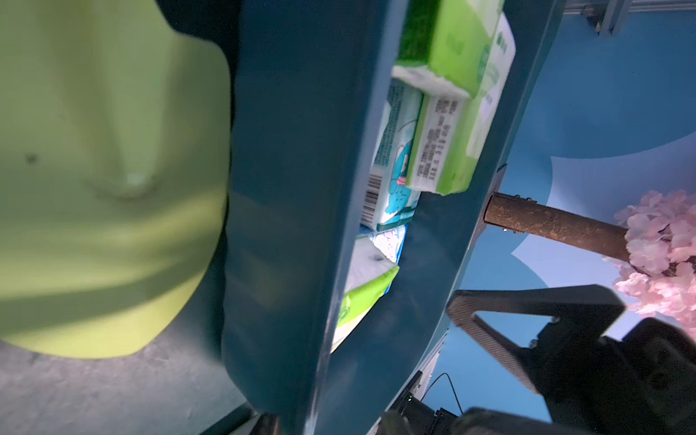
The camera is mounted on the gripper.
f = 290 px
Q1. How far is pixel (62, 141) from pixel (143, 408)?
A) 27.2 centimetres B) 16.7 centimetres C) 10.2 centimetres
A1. C

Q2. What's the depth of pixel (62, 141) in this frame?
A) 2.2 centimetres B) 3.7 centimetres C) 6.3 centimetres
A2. C

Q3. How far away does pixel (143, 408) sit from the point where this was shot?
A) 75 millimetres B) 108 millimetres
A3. B

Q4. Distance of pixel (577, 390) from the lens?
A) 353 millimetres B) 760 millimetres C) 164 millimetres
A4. C

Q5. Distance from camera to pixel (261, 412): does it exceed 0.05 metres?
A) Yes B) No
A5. A

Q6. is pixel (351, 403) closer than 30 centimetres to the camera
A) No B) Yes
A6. B

